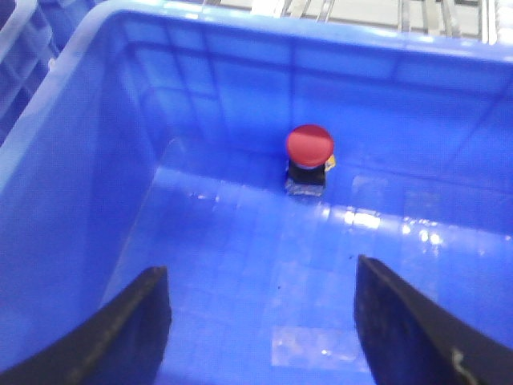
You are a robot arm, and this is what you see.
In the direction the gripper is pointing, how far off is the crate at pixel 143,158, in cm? 25.1 centimeters
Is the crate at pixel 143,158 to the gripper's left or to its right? left
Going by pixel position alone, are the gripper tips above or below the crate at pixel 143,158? below
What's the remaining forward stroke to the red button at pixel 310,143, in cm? 19.9 centimeters
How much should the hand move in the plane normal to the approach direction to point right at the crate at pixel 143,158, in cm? left: 10.5 centimeters, down: 3.4 centimeters
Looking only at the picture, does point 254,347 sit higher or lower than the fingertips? lower
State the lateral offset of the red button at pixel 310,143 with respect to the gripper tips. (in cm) right: 4.2 centimeters
